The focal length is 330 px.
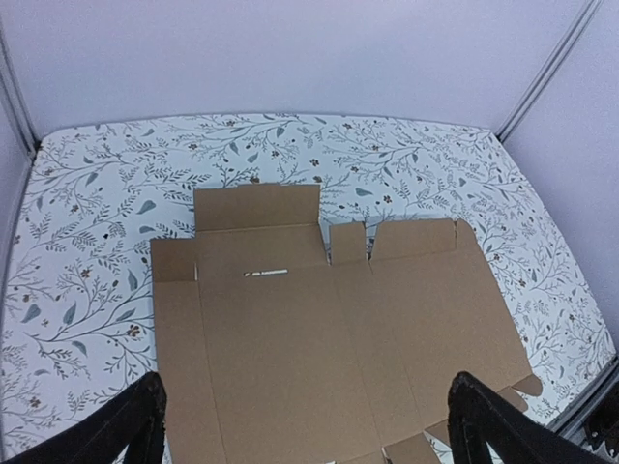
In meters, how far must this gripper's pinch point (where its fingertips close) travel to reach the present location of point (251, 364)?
0.294

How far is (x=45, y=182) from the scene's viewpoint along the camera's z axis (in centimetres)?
41.8

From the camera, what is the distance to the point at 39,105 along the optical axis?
42.9 cm

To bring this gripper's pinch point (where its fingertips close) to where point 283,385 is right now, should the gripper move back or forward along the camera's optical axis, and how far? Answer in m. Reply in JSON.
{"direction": "forward", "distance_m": 0.261}

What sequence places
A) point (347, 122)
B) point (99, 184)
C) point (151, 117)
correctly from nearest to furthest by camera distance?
point (99, 184)
point (151, 117)
point (347, 122)

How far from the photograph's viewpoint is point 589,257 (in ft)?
2.027

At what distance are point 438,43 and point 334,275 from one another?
1.687 feet

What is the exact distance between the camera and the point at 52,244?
1.215 ft

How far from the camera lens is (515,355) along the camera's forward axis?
0.439 metres

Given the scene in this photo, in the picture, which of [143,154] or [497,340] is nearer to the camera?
[497,340]

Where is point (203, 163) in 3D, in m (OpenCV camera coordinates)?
(-0.167, -0.103, 0.513)

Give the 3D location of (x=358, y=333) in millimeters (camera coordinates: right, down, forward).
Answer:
(68, 139, 411)

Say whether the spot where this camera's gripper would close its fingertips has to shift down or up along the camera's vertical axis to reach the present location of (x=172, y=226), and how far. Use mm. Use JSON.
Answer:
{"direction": "up", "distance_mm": 53}

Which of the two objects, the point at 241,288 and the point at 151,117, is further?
the point at 151,117

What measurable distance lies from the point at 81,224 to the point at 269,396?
13.67 inches

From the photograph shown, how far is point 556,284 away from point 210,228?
684 millimetres

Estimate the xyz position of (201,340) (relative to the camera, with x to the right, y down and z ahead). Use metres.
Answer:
(-0.123, 0.134, 0.360)

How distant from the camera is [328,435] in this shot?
0.329 m

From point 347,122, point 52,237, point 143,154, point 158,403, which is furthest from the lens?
point 347,122

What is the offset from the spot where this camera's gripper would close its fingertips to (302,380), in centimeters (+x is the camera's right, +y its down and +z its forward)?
(-0.5, 12.9, 26.9)

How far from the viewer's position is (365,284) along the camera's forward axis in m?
0.455

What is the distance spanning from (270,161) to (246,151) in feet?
0.153

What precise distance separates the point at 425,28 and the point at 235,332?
620mm

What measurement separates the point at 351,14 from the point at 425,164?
33.4 cm

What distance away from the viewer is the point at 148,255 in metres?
0.403

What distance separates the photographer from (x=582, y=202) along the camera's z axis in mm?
633

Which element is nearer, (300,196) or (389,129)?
(300,196)
